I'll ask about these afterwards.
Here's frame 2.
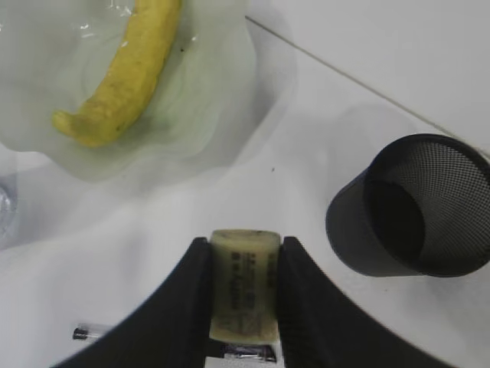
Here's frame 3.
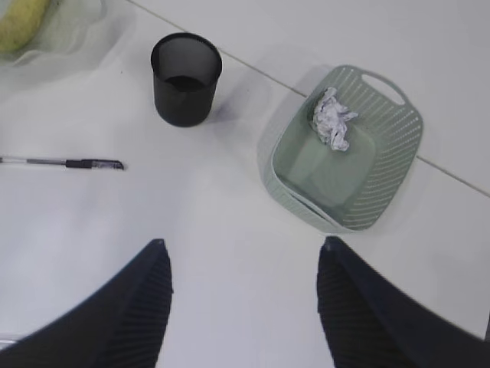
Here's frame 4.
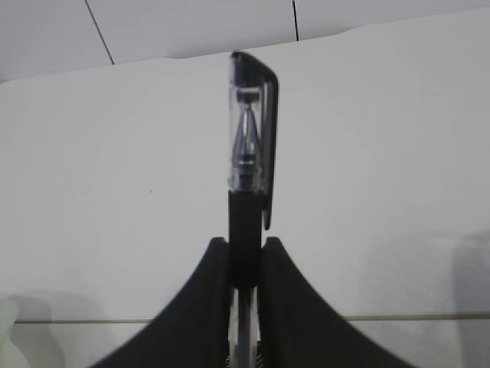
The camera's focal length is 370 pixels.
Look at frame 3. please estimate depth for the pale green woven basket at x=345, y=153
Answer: 56.3 cm
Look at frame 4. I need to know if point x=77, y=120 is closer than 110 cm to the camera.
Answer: yes
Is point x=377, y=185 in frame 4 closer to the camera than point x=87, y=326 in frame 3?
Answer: no
